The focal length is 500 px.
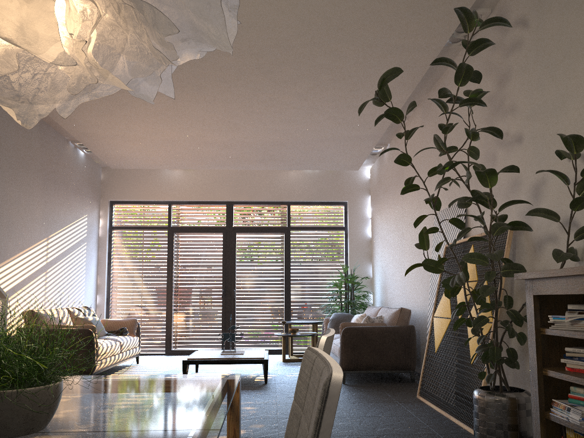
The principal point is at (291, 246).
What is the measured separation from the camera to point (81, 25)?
1.40 meters

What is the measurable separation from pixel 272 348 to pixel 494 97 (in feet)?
21.1

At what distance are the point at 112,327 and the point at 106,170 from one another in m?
3.25

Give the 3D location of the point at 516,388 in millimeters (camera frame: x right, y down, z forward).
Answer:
(1601, 1008, 3603)

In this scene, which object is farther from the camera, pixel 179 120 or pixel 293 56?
pixel 179 120

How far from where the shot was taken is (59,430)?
117 cm

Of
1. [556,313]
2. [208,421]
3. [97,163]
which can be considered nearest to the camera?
[208,421]

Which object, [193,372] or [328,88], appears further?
[193,372]

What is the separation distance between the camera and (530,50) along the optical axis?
3807mm

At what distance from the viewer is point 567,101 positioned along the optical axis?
10.9ft

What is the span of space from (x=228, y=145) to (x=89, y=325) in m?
3.43

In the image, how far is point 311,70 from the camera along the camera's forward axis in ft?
17.5

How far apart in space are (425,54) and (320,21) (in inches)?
48.2

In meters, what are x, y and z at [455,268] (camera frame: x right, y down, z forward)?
(1.62, 0.22, 5.00)

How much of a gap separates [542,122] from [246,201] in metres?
6.64

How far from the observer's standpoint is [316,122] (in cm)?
688

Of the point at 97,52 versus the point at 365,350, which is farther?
the point at 365,350

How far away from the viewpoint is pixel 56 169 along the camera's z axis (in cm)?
754

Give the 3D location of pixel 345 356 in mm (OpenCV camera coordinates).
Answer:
(652, 1322, 6106)

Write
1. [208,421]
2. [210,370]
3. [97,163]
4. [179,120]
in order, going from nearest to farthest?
1. [208,421]
2. [179,120]
3. [210,370]
4. [97,163]

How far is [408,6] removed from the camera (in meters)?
4.17

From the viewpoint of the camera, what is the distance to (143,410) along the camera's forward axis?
4.53 ft

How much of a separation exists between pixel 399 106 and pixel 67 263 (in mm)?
5533
